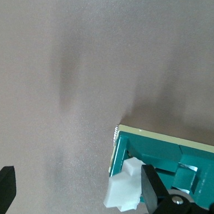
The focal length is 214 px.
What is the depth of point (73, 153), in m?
0.21
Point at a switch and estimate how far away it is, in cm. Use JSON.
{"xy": [186, 177], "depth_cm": 16.3}
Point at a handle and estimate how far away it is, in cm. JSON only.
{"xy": [123, 184], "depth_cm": 15.0}
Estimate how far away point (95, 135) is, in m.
0.21
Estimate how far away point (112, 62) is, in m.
0.19
